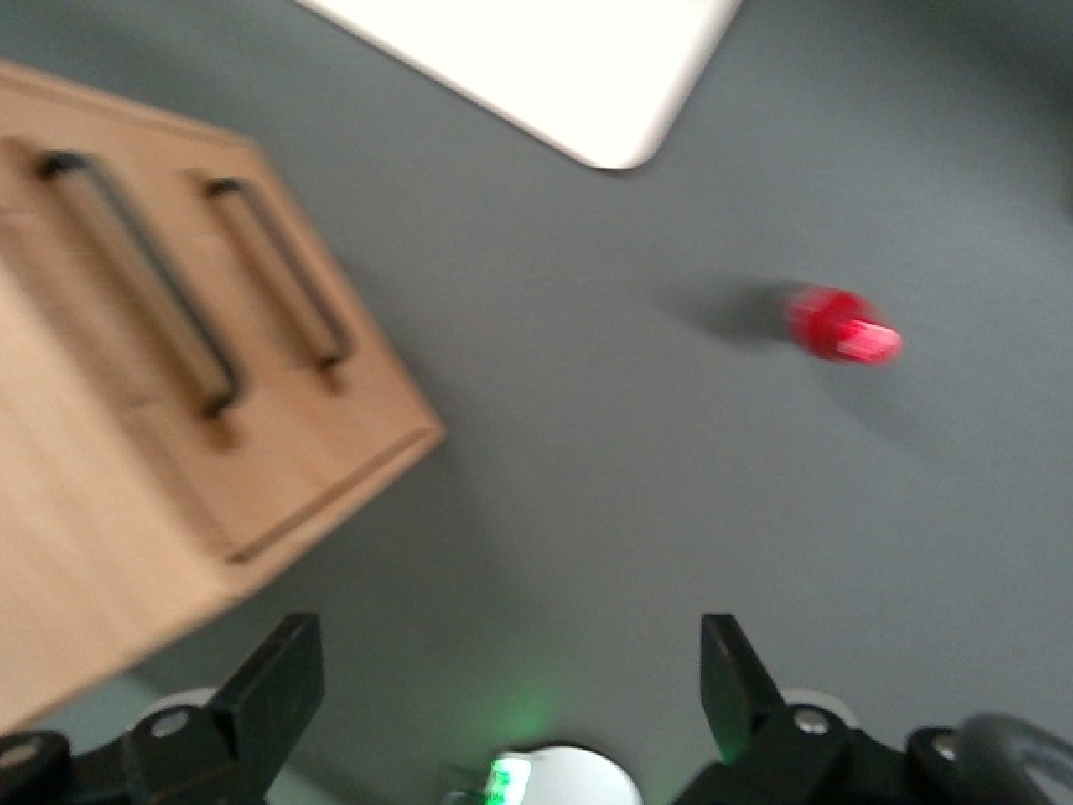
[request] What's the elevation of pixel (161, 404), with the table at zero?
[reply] 30.2cm.
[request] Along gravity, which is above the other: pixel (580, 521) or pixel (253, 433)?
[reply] Pixel (253, 433).
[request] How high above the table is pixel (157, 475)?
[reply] 33.2cm.
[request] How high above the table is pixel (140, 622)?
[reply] 34.1cm.
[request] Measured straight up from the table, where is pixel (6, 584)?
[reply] 34.3cm.
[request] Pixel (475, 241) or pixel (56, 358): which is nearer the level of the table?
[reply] Pixel (475, 241).
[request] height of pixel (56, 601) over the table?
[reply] 34.2cm.
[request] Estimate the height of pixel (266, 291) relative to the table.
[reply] 14.4cm.
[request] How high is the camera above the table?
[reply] 60.1cm.
